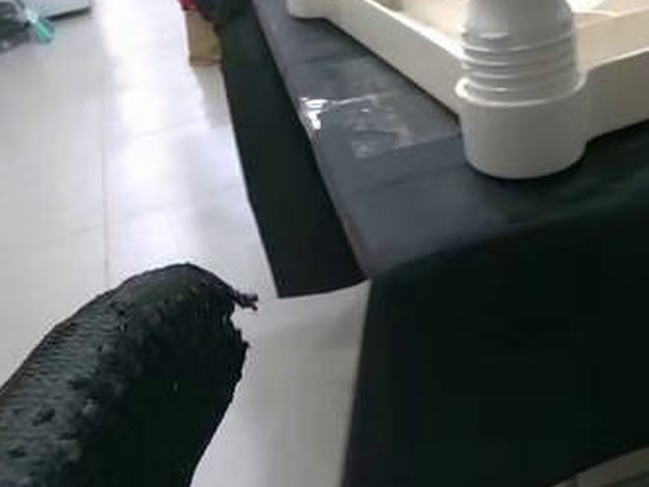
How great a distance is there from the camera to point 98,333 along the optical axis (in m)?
0.08

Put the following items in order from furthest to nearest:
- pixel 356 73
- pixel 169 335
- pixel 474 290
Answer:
pixel 356 73, pixel 474 290, pixel 169 335

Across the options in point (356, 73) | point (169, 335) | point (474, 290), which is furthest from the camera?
point (356, 73)

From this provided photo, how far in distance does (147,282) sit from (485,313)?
0.22 m

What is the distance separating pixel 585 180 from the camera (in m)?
0.31

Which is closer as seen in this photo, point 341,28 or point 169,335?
point 169,335

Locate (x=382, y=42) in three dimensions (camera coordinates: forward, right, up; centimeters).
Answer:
(48.1, 3.6, 12.2)

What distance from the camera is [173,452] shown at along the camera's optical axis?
3.32 inches

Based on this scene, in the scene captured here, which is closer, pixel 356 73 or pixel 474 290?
pixel 474 290

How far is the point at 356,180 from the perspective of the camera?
35.9cm

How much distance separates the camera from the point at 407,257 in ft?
0.98

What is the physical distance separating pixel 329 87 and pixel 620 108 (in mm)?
195

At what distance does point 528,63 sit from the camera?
301 mm

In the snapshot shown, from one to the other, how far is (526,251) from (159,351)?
0.23m

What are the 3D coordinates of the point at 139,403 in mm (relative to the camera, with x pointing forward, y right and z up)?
(78, -17, -15)

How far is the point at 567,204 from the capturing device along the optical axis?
0.30m

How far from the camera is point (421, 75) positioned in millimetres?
426

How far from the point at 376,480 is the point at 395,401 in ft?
0.12

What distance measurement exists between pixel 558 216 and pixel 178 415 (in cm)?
23.5

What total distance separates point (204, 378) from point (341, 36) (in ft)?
1.61

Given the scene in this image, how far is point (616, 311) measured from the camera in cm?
29.9

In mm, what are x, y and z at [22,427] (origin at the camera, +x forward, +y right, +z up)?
(68, -24, -15)

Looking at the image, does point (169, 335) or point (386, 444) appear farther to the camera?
point (386, 444)
